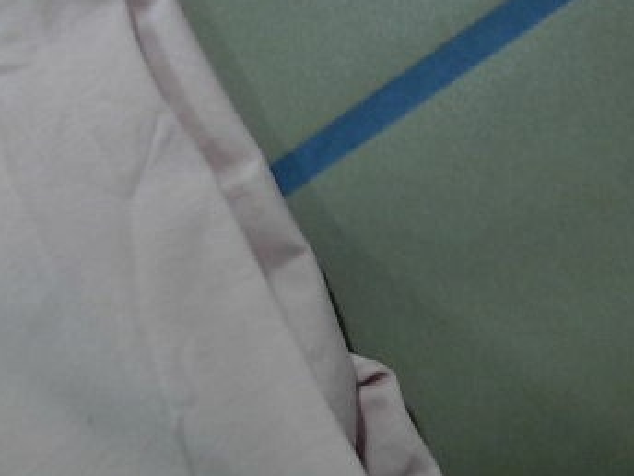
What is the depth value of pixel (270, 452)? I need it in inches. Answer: roughly 8.0 in
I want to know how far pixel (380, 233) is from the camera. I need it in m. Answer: roughly 0.208 m
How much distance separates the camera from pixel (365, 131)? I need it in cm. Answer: roughly 21.5 cm
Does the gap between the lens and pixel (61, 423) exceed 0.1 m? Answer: yes
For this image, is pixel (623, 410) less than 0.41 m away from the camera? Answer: yes
